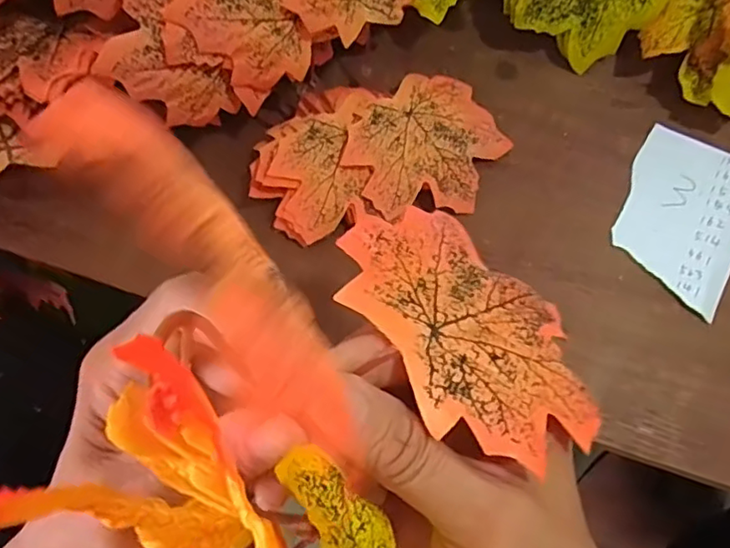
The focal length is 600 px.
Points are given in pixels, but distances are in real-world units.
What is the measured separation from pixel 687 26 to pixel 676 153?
0.071m

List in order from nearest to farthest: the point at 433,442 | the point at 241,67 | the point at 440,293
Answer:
1. the point at 433,442
2. the point at 440,293
3. the point at 241,67

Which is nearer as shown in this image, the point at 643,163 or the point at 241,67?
the point at 241,67

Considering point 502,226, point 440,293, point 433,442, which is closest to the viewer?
point 433,442

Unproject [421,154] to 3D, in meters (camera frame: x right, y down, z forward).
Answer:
(0.031, -0.065, 0.328)

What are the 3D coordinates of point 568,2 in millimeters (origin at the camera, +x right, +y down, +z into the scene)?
(114, -153, 340)

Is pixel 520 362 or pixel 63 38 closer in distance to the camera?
pixel 520 362

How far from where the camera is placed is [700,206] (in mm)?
335

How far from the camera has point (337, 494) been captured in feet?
0.498

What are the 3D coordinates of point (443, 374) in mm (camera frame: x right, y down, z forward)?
(21, 27, 163)

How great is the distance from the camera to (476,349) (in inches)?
6.75

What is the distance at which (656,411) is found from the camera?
303 millimetres

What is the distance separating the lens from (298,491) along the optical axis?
13.7 cm

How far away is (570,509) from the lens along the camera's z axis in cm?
16.5

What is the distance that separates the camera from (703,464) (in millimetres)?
296

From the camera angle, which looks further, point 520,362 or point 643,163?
point 643,163

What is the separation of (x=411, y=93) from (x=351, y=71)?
0.053 meters

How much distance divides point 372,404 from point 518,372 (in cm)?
4.4

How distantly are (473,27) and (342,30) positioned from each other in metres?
0.103

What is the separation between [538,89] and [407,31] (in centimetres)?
8.9

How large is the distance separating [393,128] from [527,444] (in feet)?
0.695

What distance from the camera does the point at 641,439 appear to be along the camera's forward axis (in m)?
0.300

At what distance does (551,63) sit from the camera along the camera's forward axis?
14.48 inches
